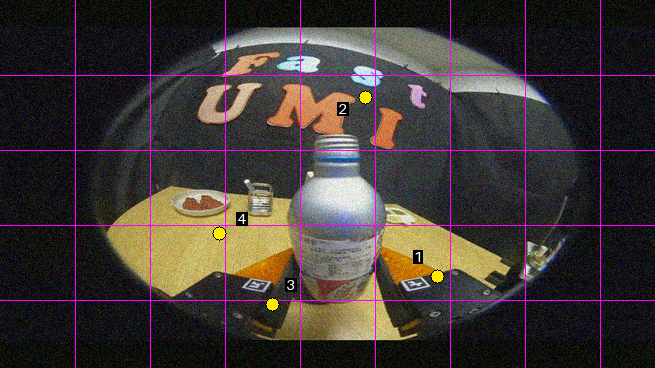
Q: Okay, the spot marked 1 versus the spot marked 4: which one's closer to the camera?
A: The spot marked 1 is closer to the camera.
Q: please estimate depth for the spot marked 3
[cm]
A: 6.2 cm from the camera.
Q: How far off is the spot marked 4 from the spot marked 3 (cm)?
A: It's about 32.9 cm.
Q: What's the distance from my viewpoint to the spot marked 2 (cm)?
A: It's roughly 58.1 cm from the lens.
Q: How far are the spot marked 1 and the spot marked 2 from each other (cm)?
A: 72.1 cm or so.
